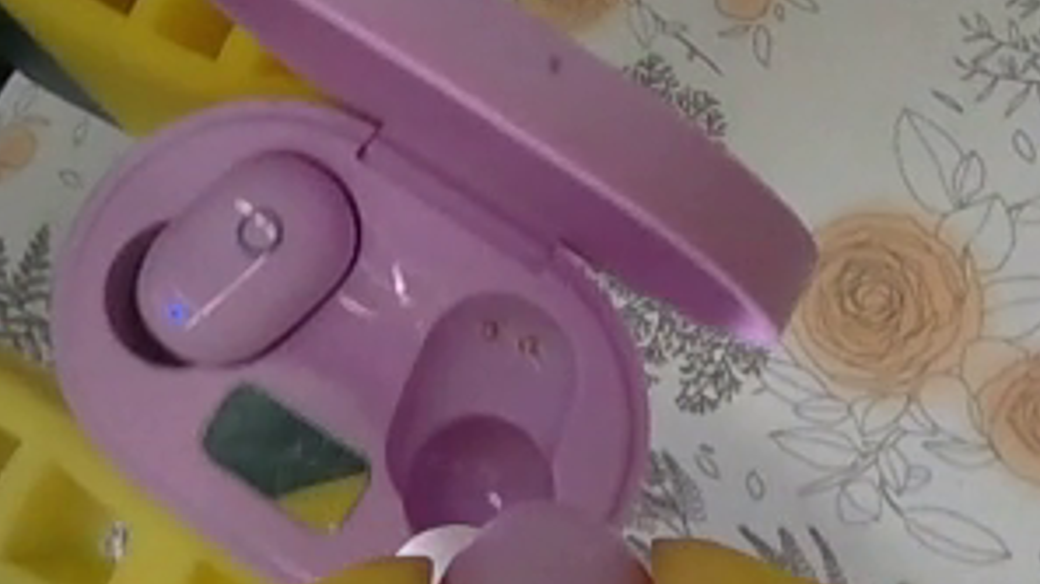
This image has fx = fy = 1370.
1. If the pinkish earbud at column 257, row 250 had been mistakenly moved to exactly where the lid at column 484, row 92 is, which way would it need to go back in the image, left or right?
Left
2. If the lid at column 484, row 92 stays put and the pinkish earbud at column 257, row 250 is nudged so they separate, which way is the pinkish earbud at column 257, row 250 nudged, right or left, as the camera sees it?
Left
